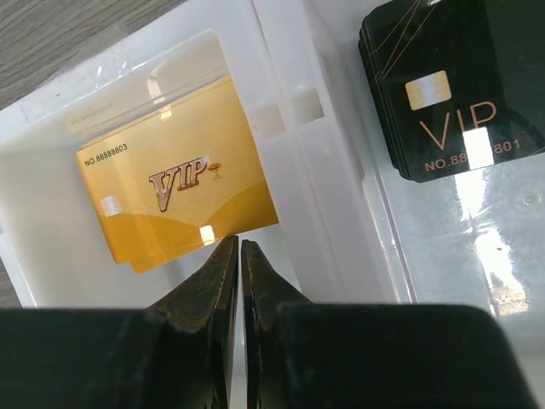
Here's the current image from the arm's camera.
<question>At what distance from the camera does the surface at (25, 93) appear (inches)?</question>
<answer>About 8.2 inches</answer>
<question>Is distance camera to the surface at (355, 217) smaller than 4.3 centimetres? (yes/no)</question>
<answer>No</answer>
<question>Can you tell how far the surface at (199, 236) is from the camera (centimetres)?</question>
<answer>About 14.7 centimetres</answer>
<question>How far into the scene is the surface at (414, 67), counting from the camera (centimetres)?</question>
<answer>About 11.0 centimetres</answer>
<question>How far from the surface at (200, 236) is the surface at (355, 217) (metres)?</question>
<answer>About 0.076 metres</answer>
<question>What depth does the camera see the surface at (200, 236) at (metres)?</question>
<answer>About 0.147 metres</answer>
